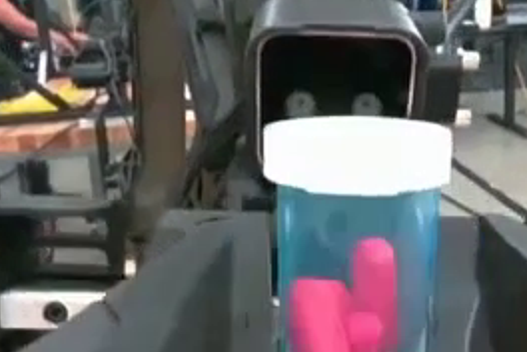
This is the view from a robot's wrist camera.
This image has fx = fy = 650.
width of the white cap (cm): 1
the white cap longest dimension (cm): 3
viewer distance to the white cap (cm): 9
